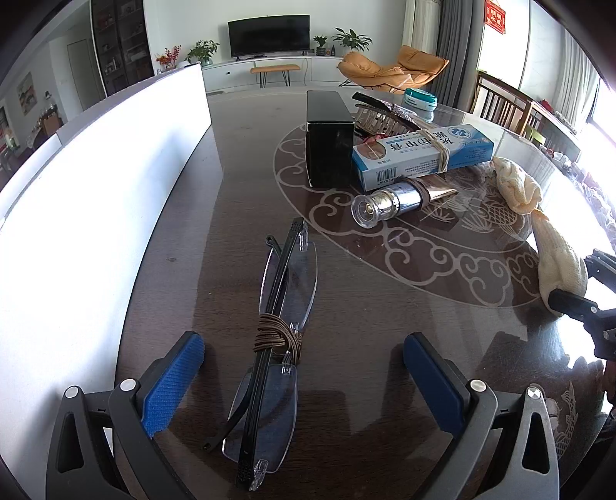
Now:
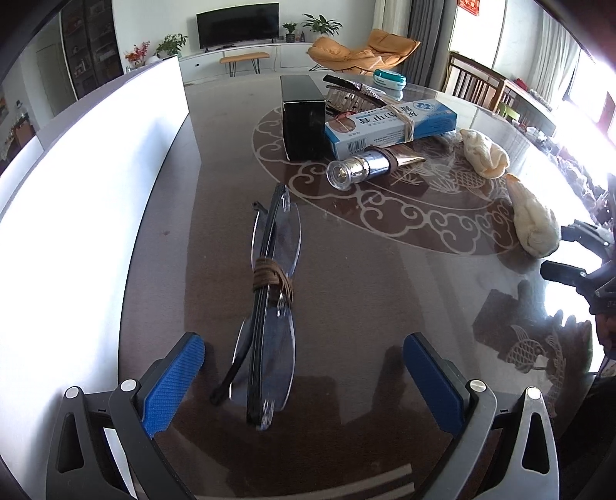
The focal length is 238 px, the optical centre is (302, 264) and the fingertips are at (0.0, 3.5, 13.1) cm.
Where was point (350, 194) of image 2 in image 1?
[376, 232]
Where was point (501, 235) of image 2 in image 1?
[531, 280]
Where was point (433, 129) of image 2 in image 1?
[469, 159]
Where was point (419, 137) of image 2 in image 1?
[453, 167]
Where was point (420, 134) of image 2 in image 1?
[455, 164]
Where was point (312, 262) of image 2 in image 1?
[328, 309]
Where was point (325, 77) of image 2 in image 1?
[355, 95]
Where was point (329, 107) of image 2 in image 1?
[358, 128]
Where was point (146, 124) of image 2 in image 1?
[162, 134]
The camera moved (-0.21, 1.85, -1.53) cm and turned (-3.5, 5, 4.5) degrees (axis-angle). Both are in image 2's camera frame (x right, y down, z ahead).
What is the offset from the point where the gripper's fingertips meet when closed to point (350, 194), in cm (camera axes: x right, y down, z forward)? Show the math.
Match in image 1: (376, 232)
Lens distortion: too large to triangulate
Depth ≈ 18.0 cm
Right of the camera ≈ 3.8 cm
Down from the camera ≈ -5.5 cm
From the fingertips = (right, down, depth) − fingertips = (3.8, -5.5, 18.0) − (0.0, 3.5, 13.1) = (3.8, -9.0, 4.9) cm
Between the fingers? no
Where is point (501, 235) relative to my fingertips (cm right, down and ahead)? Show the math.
Match in image 1: (531, 280)
Lens distortion: too large to triangulate
Depth ≈ 16.6 cm
Right of the camera ≈ 19.0 cm
Down from the camera ≈ -2.8 cm
From the fingertips = (right, down, depth) − fingertips = (19.0, -2.8, 16.6) − (0.0, 3.5, 13.1) = (19.0, -6.3, 3.5) cm
Between the fingers? no
